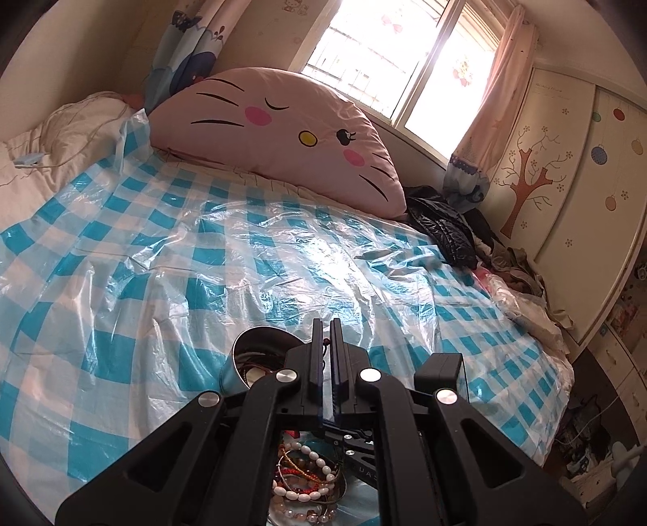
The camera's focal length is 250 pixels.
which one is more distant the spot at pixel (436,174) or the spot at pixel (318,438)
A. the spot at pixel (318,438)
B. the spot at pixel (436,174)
B.
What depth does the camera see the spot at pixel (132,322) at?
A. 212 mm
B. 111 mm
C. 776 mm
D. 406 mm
A.
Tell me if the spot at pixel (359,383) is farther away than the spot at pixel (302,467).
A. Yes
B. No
B.
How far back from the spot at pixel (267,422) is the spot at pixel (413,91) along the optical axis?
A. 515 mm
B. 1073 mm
B.
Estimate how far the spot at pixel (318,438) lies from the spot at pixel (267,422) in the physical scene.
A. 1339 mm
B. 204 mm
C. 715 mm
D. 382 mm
B.
